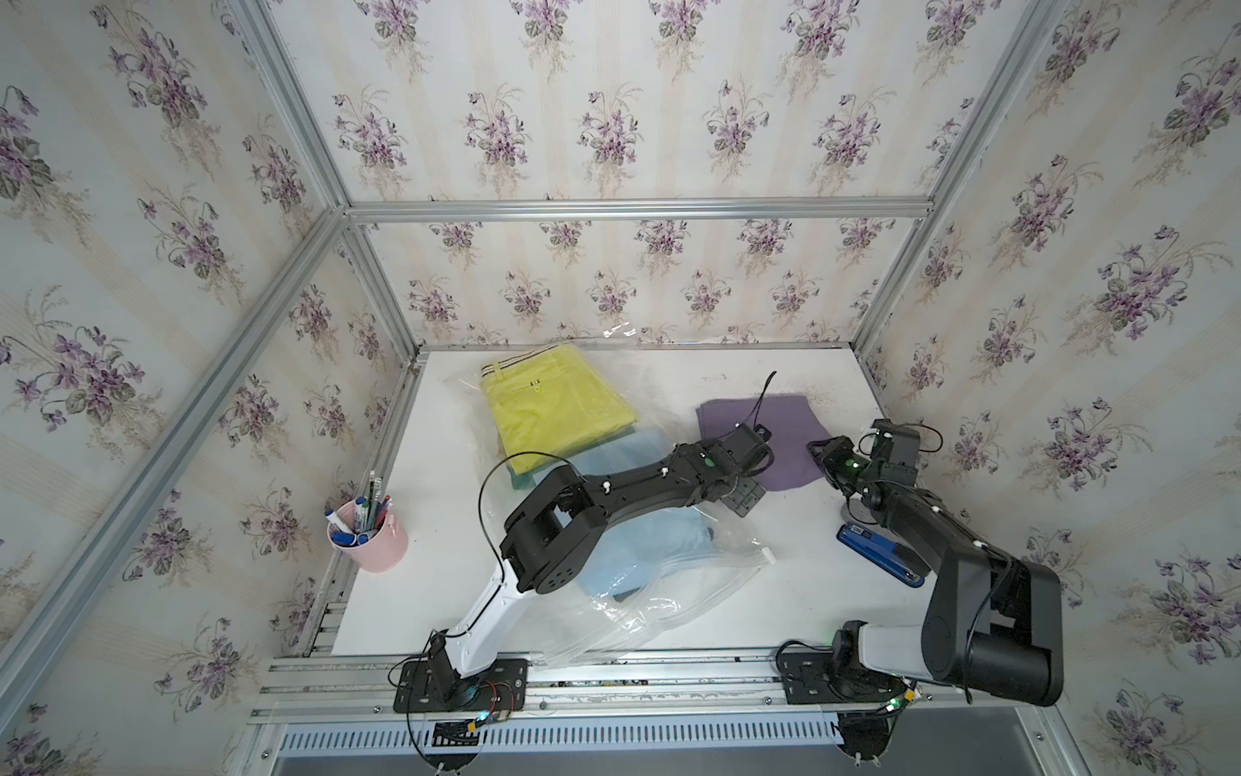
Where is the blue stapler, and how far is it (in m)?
(881, 553), 0.871 m
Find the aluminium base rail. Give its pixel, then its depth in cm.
(700, 703), 74.0 cm
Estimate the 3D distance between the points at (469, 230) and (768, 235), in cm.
65.9
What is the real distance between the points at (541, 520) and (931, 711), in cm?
69.6
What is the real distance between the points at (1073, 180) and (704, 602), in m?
0.88
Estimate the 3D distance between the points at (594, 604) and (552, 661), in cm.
14.3
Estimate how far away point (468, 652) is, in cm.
61.0
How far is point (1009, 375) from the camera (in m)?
0.84
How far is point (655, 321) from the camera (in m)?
1.21
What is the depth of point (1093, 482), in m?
0.69
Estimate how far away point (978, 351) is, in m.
0.89
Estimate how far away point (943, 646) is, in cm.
45.0
